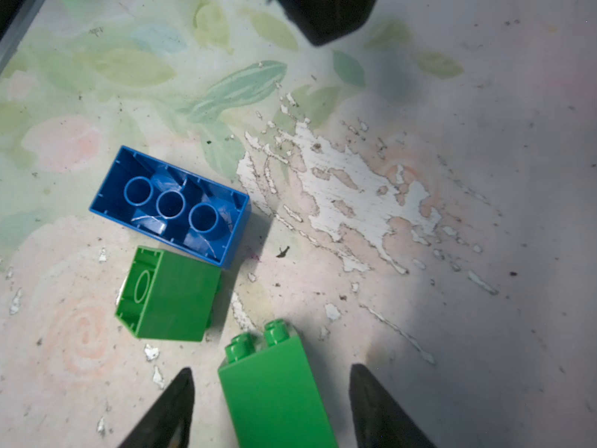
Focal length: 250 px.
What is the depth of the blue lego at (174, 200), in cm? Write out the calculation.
Actual span ~ 3.2 cm
Edges: (158, 239), (188, 171)
Apparent span = sqrt((188 - 158)**2 + (239 - 171)**2) = 74 px
Depth = focal length * actual span / apparent span = 250 * 3.2 / 74 = 10.8 cm
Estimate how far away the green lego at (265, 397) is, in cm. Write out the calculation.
Actual span ~ 3.1 cm
Edges: (229, 410), (314, 380)
Apparent span = sqrt((314 - 229)**2 + (410 - 380)**2) = 90 px
Depth = focal length * actual span / apparent span = 250 * 3.1 / 90 = 8.6 cm
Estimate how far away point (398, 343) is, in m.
0.12
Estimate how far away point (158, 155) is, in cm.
14.0
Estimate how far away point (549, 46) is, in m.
0.15
